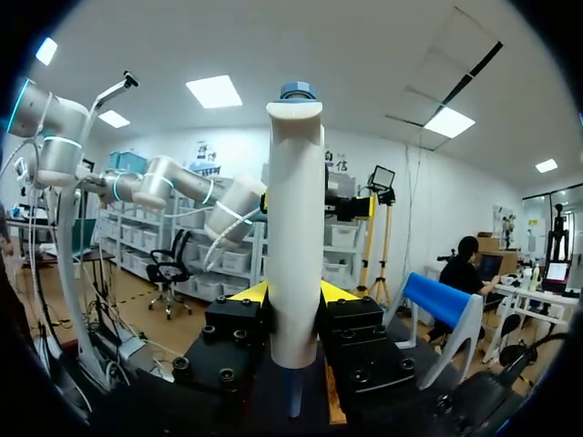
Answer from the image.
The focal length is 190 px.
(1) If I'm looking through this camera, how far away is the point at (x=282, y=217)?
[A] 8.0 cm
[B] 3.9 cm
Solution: [A]
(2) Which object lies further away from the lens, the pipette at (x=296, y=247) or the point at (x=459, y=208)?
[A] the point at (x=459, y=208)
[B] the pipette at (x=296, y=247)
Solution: [A]
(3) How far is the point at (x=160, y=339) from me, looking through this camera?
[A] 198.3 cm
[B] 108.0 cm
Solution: [B]
